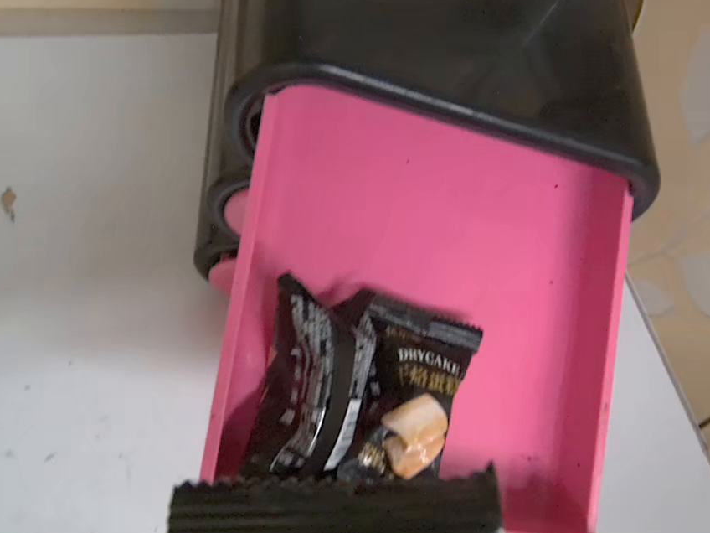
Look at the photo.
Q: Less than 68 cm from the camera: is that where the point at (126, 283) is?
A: yes
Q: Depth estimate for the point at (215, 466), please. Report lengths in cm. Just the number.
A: 19.1
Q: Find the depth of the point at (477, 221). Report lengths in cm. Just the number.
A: 26.3
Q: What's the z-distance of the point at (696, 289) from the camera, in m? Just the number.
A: 0.507
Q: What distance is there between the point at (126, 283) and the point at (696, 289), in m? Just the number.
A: 0.478
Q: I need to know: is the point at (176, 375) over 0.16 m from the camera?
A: yes
